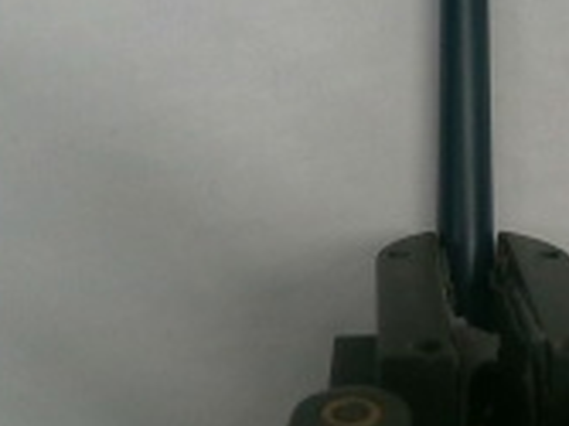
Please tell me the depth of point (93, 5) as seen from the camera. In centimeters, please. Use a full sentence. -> The distance from the camera to point (93, 5) is 12.1 centimeters.
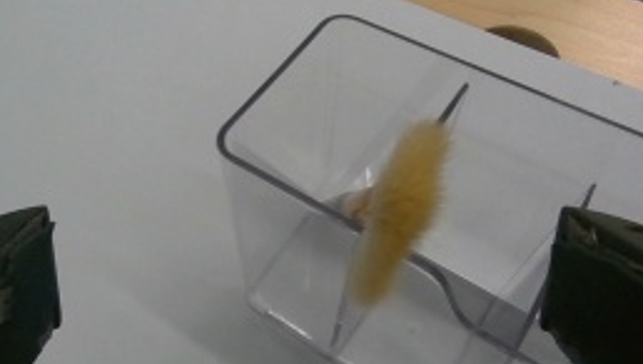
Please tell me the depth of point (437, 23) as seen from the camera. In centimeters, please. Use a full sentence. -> The distance from the camera to point (437, 23) is 31.8 centimeters.
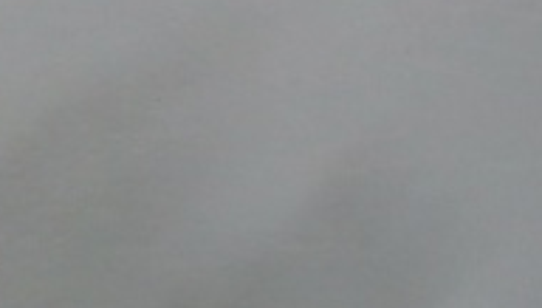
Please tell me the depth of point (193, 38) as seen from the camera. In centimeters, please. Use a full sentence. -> The distance from the camera to point (193, 38) is 20.1 centimeters.
